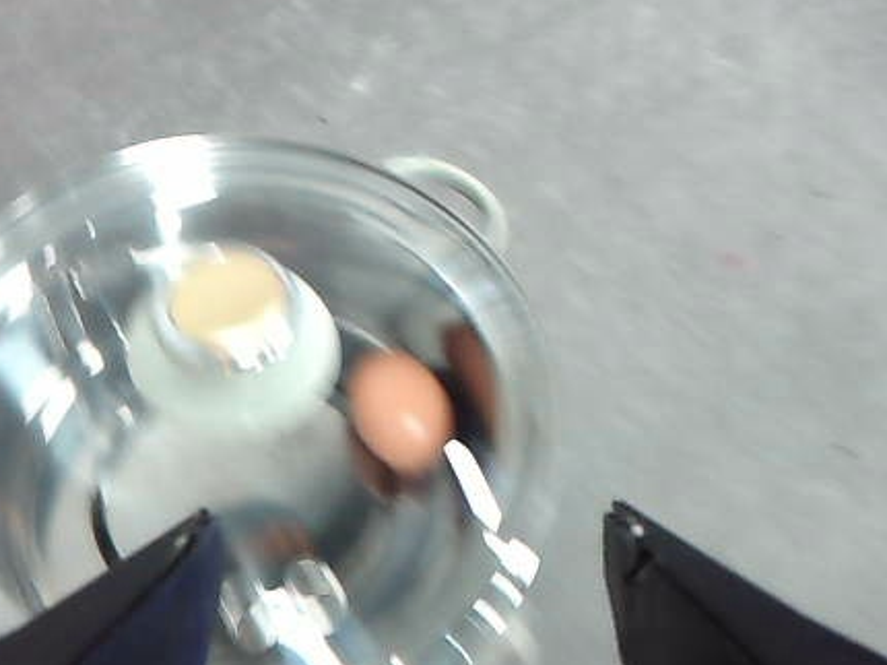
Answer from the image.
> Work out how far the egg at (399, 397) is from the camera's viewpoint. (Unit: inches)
16.5 inches
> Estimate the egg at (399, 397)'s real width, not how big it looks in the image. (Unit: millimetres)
56 millimetres
